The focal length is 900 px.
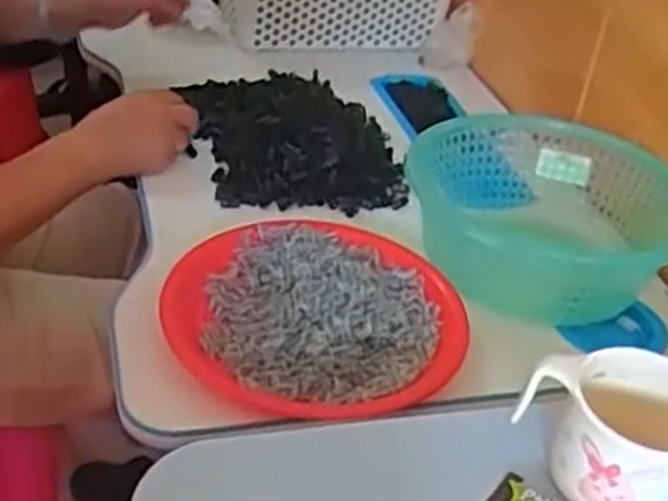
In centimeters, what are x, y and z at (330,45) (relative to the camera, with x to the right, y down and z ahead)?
(-0.5, -26.6, 117.1)

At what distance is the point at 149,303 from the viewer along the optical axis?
656 millimetres

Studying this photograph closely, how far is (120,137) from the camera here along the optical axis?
0.842m

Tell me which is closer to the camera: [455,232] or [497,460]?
[497,460]

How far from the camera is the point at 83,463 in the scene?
1423 mm

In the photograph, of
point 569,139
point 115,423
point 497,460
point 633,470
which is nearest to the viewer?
point 633,470

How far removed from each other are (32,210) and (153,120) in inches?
5.73

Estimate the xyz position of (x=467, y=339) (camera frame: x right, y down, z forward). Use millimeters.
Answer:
(102, 68, 699)

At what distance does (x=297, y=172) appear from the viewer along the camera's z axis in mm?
879

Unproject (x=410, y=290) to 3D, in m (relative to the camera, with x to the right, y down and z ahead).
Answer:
(0.062, 0.033, 0.735)

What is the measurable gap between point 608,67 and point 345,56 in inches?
15.32

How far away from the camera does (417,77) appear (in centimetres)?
112.8

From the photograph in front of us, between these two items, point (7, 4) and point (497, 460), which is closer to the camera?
point (497, 460)

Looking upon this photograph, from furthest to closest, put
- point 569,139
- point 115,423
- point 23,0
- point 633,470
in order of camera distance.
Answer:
point 115,423
point 23,0
point 569,139
point 633,470

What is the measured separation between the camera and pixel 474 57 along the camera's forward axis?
120.8 cm

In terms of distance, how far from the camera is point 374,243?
77.7cm

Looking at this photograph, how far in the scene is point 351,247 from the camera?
765mm

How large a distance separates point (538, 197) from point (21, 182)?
47.9 cm

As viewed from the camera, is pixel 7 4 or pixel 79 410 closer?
pixel 79 410

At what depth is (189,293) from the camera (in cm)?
69.5

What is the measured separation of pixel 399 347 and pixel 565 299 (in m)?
0.148

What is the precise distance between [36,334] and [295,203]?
299 mm

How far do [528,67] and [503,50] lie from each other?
4.0 centimetres
